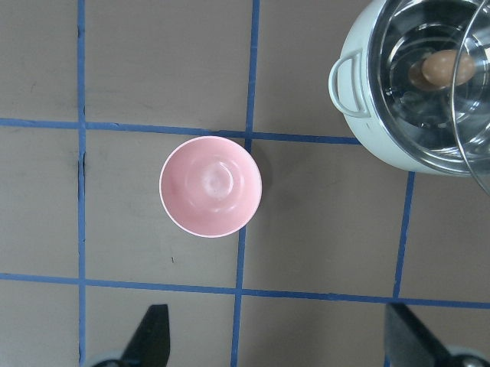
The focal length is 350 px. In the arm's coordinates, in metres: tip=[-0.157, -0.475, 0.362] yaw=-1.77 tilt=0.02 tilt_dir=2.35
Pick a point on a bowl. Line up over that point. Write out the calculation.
Bowl: pixel (210, 176)
Where the gripper would land: (259, 199)
Gap right in the image ≈ -0.070 m
Gap up in the image ≈ 0.026 m
Image right, in the arm's axes = (cos(yaw), sin(yaw)) = (cos(-1.77), sin(-1.77)) = (-0.198, -0.980)
Image up, in the arm's axes = (-sin(yaw), cos(yaw)) = (0.980, -0.198)
Move = gap right × image right + gap up × image up = -0.070 × (-0.198, -0.980) + 0.026 × (0.980, -0.198) = (0.039, 0.063) m
Goal = tip + move = (-0.157, -0.475) + (0.039, 0.063) = (-0.118, -0.412) m
Distance to move = √(0.039² + 0.063²) = 0.074 m
Already lined up (within 0.02 m)? 0.074 ≥ 0.02, so no
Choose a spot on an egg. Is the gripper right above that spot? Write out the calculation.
Egg: pixel (438, 66)
Where the gripper would land: (259, 199)
Gap right in the image ≈ 0.213 m
Gap up in the image ≈ 0.162 m
Image right, in the arm's axes = (cos(yaw), sin(yaw)) = (cos(-1.77), sin(-1.77)) = (-0.198, -0.980)
Image up, in the arm's axes = (-sin(yaw), cos(yaw)) = (0.980, -0.198)
Move = gap right × image right + gap up × image up = 0.213 × (-0.198, -0.980) + 0.162 × (0.980, -0.198) = (0.117, -0.241) m
Goal = tip + move = (-0.157, -0.475) + (0.117, -0.241) = (-0.040, -0.716) m
Distance to move = √(0.117² + (-0.241)²) = 0.268 m
Lined up (within 0.02 m)? 0.268 ≥ 0.02, so no
